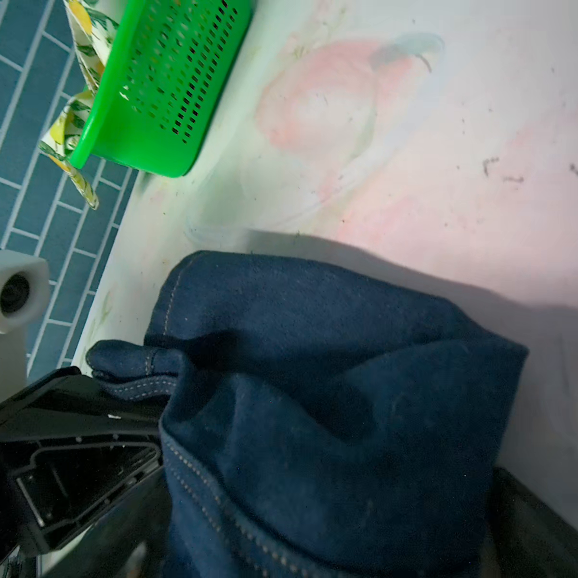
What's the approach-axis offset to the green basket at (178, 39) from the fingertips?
31.4 cm or so.
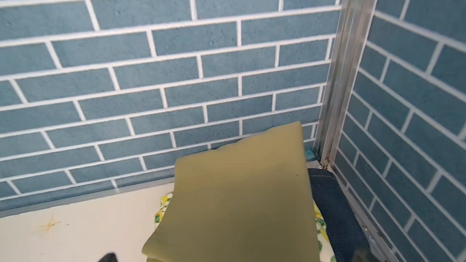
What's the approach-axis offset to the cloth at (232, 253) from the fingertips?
11.4 cm or so.
